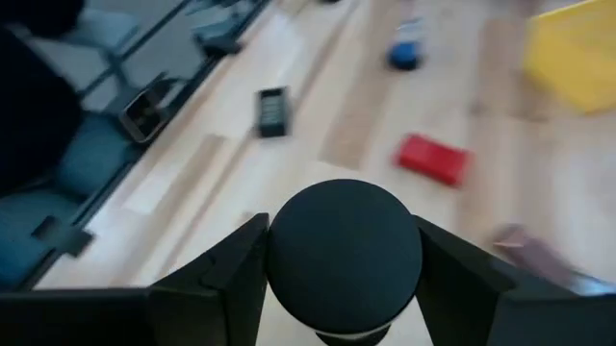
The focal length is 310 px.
**Question:** Tapping the block located at [426, 157] on its right edge sends it which way, toward the centre or away from the centre of the image?
**Answer:** Toward the centre.

**Question:** The yellow tray located at [570, 61] lands on which side, left or right, if the image is flipped side-to-side?
**Answer:** Left.

